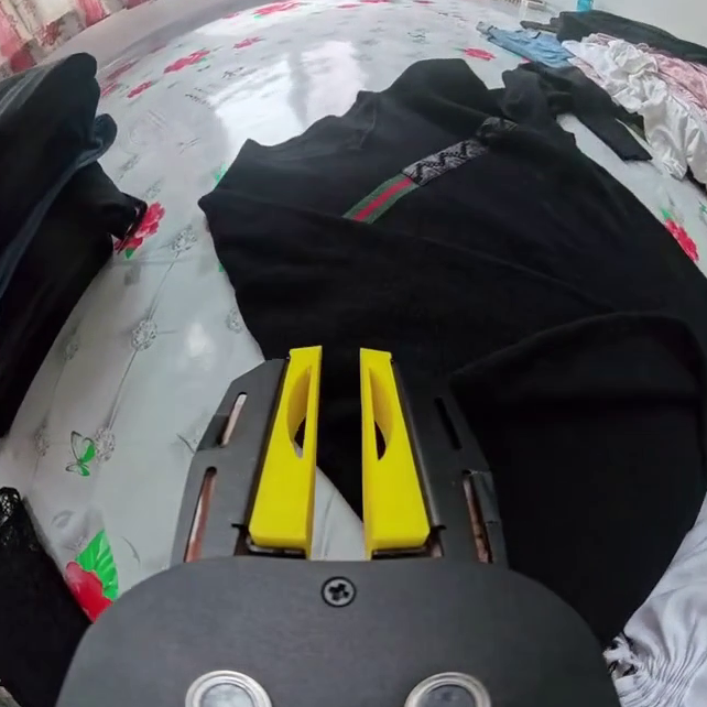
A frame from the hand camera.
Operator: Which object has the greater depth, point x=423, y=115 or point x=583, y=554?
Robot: point x=423, y=115
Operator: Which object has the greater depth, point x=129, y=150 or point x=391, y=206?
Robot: point x=129, y=150
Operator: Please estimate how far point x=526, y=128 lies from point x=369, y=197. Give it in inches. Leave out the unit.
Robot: 11.0
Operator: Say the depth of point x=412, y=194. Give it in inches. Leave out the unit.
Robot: 13.2
